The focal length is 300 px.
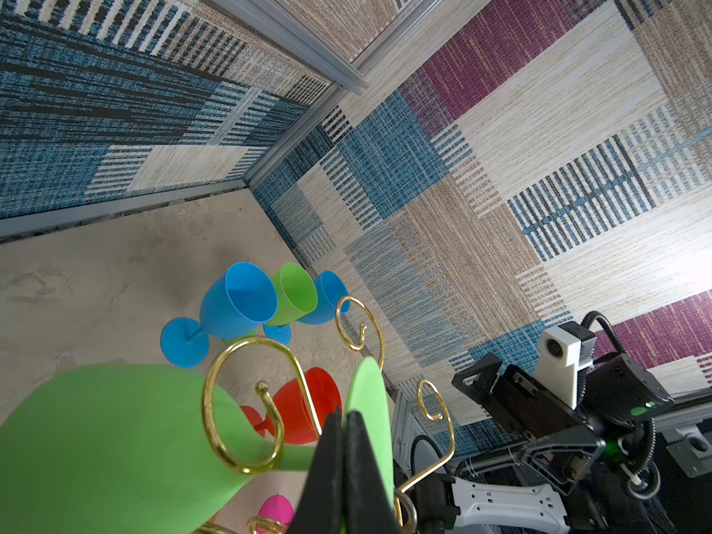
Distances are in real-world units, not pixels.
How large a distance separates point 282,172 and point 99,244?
0.48 metres

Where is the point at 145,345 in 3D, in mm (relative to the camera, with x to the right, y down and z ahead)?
(-297, 103, 413)

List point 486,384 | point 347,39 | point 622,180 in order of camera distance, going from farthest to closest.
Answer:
point 622,180 → point 347,39 → point 486,384

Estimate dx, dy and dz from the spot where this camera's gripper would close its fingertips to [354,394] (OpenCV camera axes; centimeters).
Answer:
(0.3, -0.5, 1.4)

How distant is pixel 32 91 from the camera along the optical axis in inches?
10.62

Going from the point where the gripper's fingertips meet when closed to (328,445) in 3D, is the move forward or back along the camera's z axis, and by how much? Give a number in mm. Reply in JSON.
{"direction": "back", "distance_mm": 18}

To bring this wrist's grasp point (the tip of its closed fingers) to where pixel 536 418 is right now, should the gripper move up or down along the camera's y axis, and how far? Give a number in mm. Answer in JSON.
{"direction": "down", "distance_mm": 121}

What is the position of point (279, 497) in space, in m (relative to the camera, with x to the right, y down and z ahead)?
(-0.120, 0.334, 0.470)

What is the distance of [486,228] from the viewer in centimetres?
71.3

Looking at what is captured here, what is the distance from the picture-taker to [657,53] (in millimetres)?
535

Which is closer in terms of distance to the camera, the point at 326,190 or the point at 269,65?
the point at 269,65

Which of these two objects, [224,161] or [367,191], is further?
[367,191]

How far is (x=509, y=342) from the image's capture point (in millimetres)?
792

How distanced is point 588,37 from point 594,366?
0.55m

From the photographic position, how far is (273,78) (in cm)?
52.0

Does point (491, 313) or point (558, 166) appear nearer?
point (558, 166)

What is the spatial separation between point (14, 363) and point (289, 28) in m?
0.45

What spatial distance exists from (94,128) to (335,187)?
510 millimetres

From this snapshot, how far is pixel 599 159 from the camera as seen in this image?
0.61 m

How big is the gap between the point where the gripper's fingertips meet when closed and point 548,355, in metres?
0.35

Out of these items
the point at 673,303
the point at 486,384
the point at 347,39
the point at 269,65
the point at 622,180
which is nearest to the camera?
the point at 486,384

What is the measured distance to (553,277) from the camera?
27.88 inches

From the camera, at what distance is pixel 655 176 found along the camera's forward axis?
0.59m

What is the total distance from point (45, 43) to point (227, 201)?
0.45 m

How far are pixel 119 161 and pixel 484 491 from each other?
81.9 centimetres

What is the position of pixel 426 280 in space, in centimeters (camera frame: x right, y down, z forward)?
(18.4, 3.2, 79.8)

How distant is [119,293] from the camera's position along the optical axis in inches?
16.41
